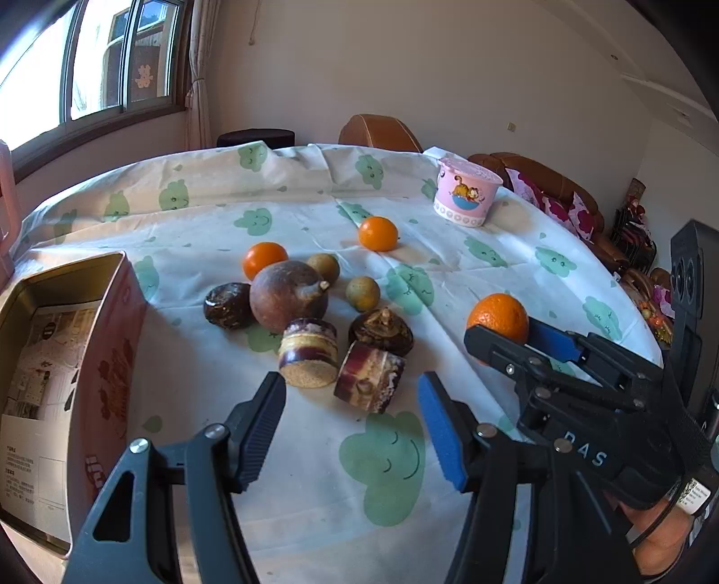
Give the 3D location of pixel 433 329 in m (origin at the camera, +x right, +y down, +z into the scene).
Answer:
(0.061, 0.016, 0.196)

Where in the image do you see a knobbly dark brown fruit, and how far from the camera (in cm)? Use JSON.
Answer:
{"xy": [381, 331], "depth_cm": 16.5}

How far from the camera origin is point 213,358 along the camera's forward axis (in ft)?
0.50

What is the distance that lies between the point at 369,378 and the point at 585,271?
1.140 feet

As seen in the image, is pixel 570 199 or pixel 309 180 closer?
pixel 309 180

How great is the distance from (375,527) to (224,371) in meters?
0.12

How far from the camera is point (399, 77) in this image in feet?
5.58

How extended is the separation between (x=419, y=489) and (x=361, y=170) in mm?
396

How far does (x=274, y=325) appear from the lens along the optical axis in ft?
0.51

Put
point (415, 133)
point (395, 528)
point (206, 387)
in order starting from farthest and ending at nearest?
1. point (415, 133)
2. point (206, 387)
3. point (395, 528)

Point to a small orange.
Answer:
[264, 259]

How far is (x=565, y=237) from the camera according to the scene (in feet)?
1.01

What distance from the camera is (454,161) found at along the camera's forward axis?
13.99 inches

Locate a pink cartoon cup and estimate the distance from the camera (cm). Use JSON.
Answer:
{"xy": [468, 192], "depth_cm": 33.5}

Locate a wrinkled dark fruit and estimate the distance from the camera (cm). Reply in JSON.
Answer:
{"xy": [227, 306], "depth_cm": 15.9}

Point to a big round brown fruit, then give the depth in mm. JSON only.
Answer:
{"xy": [288, 297], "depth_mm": 150}

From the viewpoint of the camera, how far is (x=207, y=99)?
1490mm

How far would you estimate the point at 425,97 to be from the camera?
1.83m

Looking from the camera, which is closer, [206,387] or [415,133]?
[206,387]

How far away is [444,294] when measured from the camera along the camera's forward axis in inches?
9.14

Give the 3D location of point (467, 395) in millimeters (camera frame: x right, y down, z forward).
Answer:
(74, 56, 158)

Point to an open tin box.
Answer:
[112, 342]

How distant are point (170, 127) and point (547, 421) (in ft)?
7.57
